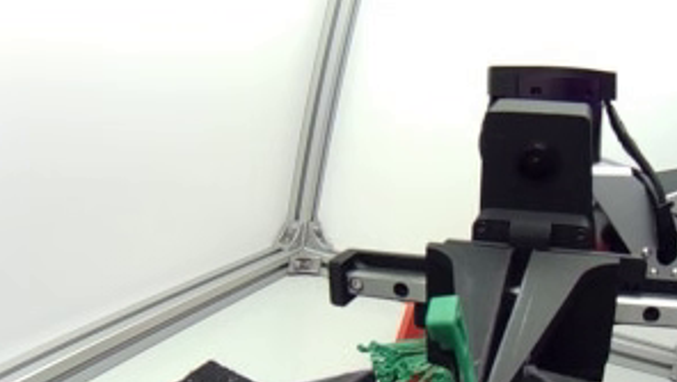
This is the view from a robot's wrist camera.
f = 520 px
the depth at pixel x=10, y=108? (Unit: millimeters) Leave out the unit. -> 388
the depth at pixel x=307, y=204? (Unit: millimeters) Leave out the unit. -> 880
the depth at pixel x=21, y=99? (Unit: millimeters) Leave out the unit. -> 397
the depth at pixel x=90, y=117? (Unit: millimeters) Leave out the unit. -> 478
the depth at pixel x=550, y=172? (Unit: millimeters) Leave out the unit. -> 191
